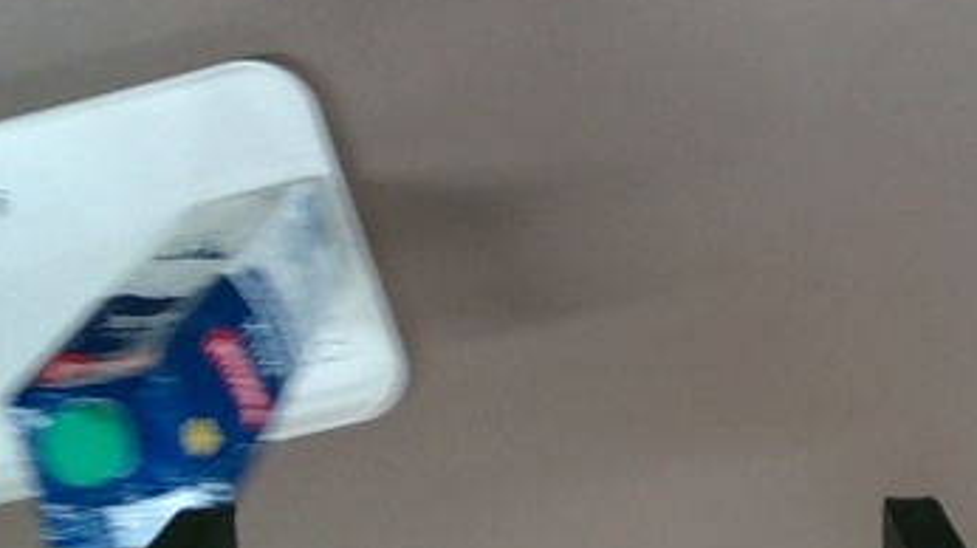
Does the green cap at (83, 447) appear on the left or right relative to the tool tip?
Left, no doubt.

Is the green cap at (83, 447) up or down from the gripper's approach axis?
Go down.

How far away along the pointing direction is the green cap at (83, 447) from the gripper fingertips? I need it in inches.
About 9 inches along the axis.

